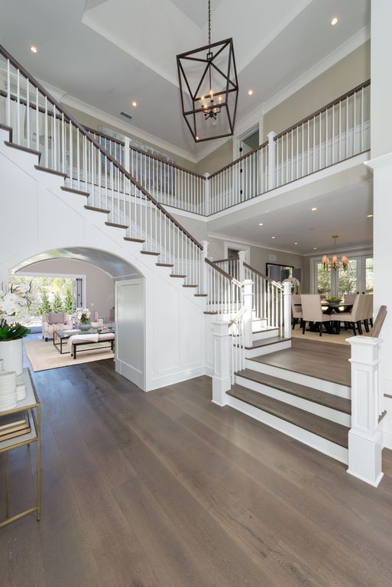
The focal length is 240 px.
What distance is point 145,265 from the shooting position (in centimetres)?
379

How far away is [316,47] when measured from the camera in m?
4.84

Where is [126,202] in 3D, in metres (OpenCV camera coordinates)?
(-1.28, -1.67, 4.39)

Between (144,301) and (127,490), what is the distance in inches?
94.7

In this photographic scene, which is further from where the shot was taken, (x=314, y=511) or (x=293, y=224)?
(x=293, y=224)

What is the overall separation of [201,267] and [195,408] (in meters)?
2.55

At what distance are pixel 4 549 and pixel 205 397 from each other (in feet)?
8.11

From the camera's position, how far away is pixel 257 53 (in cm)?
496

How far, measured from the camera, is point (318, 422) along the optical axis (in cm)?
247

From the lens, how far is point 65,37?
176 inches

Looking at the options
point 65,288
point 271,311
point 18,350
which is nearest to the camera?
point 18,350

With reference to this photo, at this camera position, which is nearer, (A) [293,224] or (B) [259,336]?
(B) [259,336]

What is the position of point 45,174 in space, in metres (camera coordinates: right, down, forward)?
(-1.79, -1.41, 2.83)

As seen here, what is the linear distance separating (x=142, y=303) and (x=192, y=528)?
281 cm

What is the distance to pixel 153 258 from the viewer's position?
385cm

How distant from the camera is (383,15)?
8.54 ft

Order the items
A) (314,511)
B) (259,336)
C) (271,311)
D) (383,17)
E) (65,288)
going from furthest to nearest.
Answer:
(65,288) → (271,311) → (259,336) → (383,17) → (314,511)

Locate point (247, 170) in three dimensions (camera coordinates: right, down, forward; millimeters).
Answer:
(1226, -2911, 5617)

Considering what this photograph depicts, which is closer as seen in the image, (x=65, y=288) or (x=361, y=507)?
(x=361, y=507)

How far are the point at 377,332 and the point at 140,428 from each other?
264 cm

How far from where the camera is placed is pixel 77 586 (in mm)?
1238

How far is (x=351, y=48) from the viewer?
4.68 m

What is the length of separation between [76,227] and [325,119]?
5.47 metres
